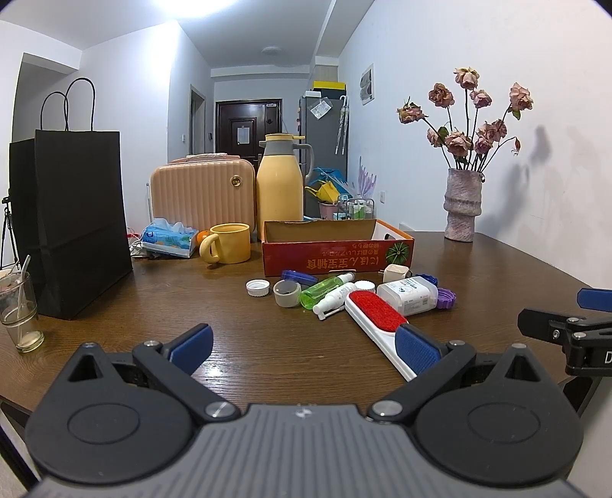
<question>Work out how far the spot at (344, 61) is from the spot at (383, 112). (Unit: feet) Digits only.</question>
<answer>5.3</answer>
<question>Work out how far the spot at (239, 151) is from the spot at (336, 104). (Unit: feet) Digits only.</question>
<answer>7.4</answer>
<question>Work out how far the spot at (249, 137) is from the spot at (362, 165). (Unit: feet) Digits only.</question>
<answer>9.0</answer>
